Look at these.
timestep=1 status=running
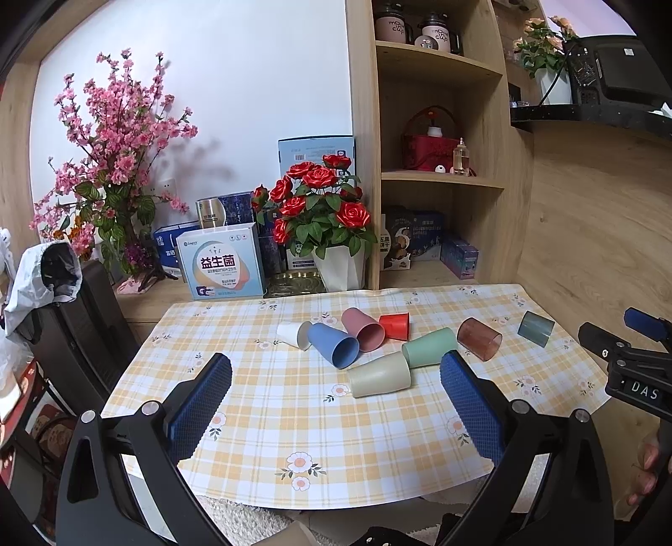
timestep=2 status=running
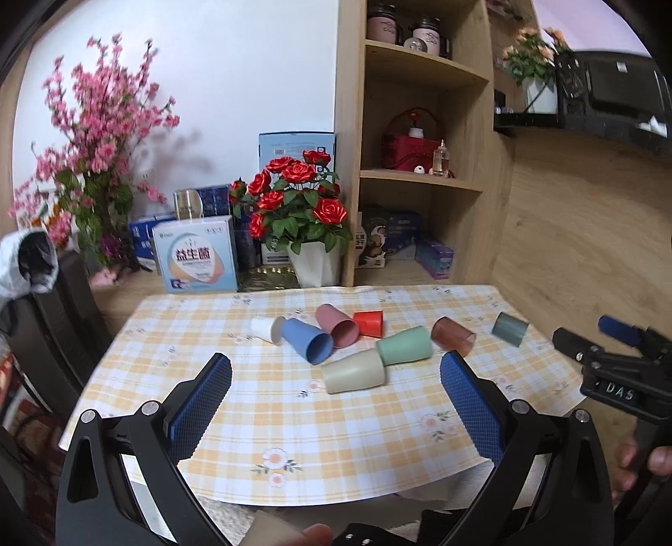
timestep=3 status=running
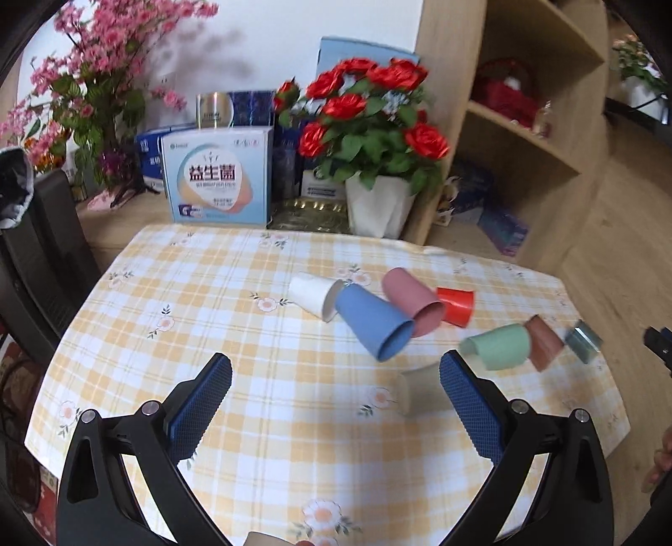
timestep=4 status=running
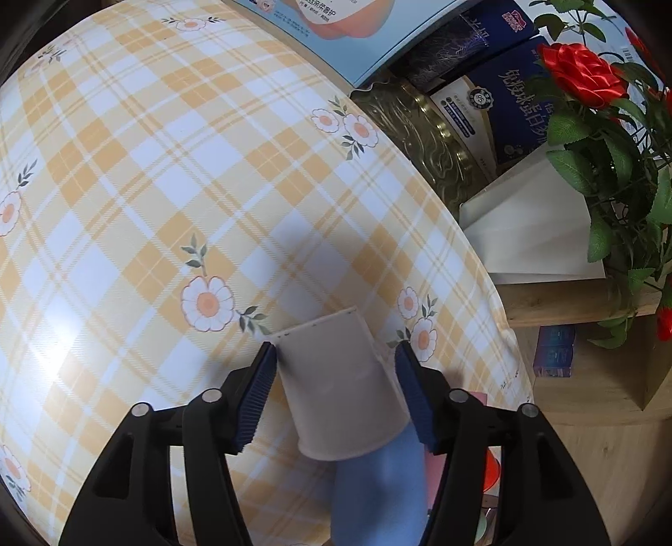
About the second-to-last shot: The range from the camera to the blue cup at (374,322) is 32.4 cm.
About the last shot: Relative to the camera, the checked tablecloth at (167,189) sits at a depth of 12.2 cm.
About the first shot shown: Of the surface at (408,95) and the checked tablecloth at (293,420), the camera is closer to the checked tablecloth at (293,420).
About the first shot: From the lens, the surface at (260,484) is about 28.4 cm away.
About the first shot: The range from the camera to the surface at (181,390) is 7.9 cm.
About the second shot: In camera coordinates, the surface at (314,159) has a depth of 63.2 cm.
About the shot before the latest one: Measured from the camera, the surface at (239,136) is 47.6 cm away.
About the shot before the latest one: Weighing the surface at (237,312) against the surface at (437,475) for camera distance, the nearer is the surface at (437,475).
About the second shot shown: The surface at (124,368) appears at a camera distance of 42.5 cm.
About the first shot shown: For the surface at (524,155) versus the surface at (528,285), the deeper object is the surface at (528,285).
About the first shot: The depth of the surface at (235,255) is 78.5 cm.
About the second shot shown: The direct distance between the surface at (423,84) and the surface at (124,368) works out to 129.4 cm.
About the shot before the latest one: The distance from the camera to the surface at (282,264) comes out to 47.8 cm.
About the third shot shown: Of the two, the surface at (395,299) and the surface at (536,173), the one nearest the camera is the surface at (395,299).
